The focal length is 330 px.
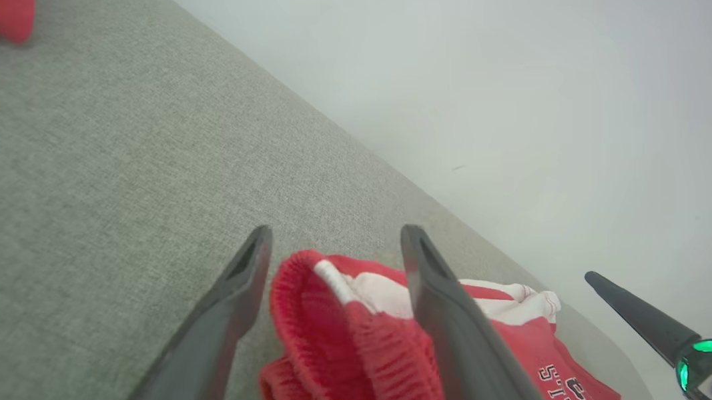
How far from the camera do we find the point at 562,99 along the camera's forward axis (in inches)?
18.04

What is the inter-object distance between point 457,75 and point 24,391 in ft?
1.603

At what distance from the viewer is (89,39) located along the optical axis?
0.543 feet

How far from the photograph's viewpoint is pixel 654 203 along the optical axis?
531mm

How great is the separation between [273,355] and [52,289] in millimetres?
79

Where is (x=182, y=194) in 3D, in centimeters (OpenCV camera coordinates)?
(-7.9, -0.3, 14.3)

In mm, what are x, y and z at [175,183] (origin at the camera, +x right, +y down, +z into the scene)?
(-83, -8, 144)

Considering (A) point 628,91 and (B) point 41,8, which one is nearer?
(B) point 41,8

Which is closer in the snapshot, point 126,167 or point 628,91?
point 126,167

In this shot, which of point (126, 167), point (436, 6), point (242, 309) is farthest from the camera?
point (436, 6)

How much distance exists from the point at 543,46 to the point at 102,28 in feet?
1.513

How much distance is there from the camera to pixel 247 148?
0.642ft

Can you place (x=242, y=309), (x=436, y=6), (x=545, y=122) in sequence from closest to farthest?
1. (x=242, y=309)
2. (x=436, y=6)
3. (x=545, y=122)

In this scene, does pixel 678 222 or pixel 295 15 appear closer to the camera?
pixel 295 15

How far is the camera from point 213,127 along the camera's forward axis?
0.612 feet

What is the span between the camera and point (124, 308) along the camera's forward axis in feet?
0.328

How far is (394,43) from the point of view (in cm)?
43.4

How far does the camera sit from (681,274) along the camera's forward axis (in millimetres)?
604

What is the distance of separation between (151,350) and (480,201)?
53.1cm

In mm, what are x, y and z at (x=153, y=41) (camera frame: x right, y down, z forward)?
(-130, -103, 205)

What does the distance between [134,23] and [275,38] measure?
25.9cm

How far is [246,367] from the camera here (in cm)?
11.4

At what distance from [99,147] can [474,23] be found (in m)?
0.428
